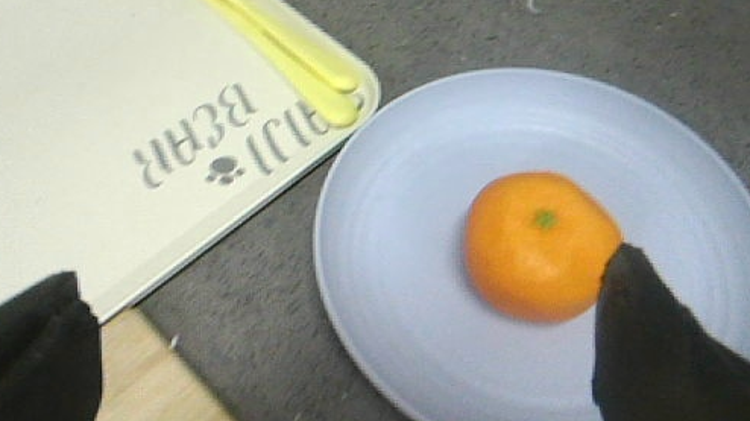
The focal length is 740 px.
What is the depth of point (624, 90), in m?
0.46
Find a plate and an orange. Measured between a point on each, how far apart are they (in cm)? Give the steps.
Plate: at (498, 385), depth ~ 35.4 cm
Orange: at (539, 240), depth ~ 33.4 cm
Difference across the image ~ 7.2 cm
Depth difference = 35.4 - 33.4 = 2.0 cm
Total distance = sqrt(difference across the image**2 + depth difference**2) = sqrt(7.2**2 + 2.0**2) = 7.5 cm
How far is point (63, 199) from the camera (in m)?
0.42
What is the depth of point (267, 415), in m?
0.35
